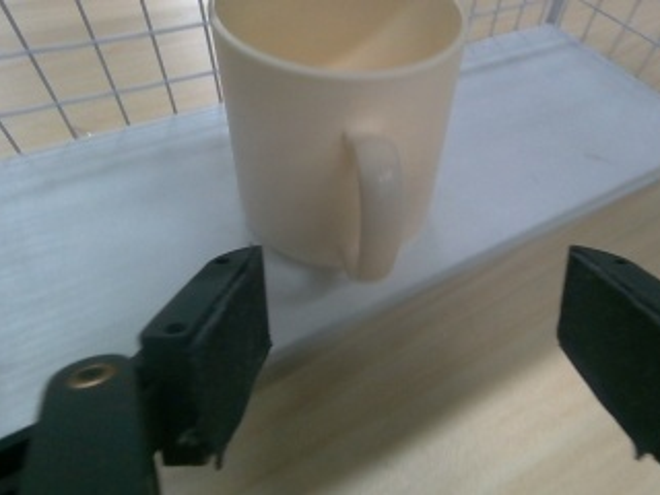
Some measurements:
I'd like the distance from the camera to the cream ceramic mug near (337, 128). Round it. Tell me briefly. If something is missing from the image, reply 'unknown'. 5 in from the camera.
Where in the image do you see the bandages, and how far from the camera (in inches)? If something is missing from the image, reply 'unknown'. unknown
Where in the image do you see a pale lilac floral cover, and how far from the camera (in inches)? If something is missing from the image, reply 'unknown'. unknown
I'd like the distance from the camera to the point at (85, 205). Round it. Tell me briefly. Around 8 in.
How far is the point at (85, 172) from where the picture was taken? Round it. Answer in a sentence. It's about 9 in away.
